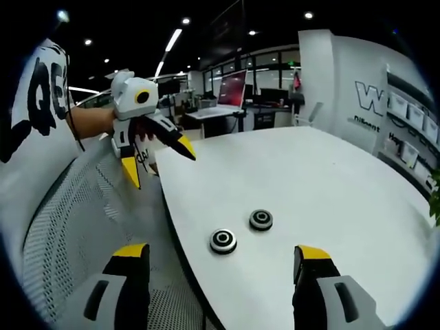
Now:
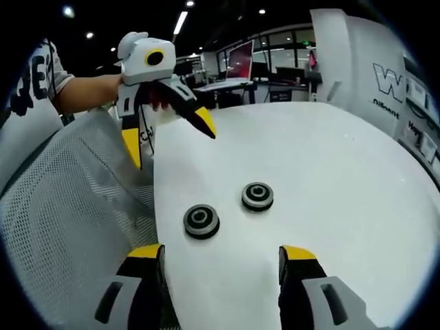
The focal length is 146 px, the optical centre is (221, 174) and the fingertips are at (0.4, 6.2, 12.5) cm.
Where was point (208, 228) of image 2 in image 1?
[230, 246]
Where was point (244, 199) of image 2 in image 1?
[252, 222]
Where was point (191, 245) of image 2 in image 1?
[216, 259]
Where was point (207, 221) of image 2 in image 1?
[229, 240]
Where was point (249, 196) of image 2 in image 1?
[256, 220]
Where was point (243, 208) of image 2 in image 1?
[251, 229]
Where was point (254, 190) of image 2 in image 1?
[259, 215]
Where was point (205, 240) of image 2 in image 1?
[227, 255]
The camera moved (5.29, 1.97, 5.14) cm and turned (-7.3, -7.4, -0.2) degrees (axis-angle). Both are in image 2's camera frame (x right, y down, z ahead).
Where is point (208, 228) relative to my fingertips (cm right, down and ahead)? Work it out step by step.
Match in image 1: (230, 246)
Lens distortion: small
Without the rotation = (230, 246) rotated by (7.3, 7.4, 0.2) degrees = (248, 225)
Disparity in x = 248 - 208 = 40 px
Pixels from centre = 248 - 221 = 27 px
Depth = (focal length × move right - pixels from centre × move ahead) / disparity = (146 × 5.29 - 27 × 5.14) / 40 = (772.34 - 138.78) / 40 = 633.56 / 40 = 15.8 cm
Right of the camera ≈ -1.5 cm
Down from the camera ≈ 6.2 cm
From the fingertips = (right, down, depth) - fingertips = (-1.5, 6.2, 15.8) - (0.4, 6.2, 12.5) = (-1.9, 0.0, 3.3) cm
Is that point where the fingertips would close? no
